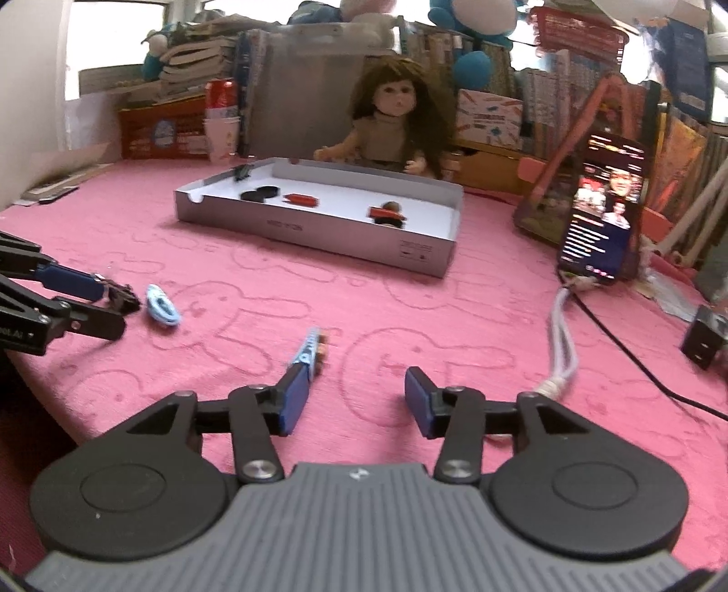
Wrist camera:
The blue decorated hair clip seen at (310, 349) lies at roughly 181 millimeters from the camera.
The spot at pixel (563, 257) and the blue decorated hair clip seen at (310, 349) are 302 millimeters apart.
In camera coordinates, the spot at pixel (166, 316) has a depth of 193 millimeters.
The distance between the camera and the spot at pixel (227, 347) comes out to 191 millimeters.
The distance of the spot at pixel (500, 441) from the spot at pixel (393, 448) is about 53 millimeters.
